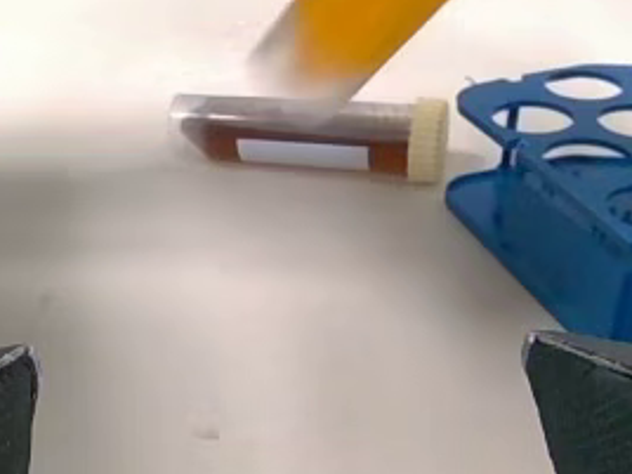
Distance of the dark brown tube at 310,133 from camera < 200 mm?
nope
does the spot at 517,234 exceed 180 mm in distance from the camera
yep
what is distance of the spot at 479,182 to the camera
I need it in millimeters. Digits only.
367
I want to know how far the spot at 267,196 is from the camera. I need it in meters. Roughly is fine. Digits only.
0.37
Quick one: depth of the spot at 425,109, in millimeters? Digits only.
372
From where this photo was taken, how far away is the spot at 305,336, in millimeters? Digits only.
292
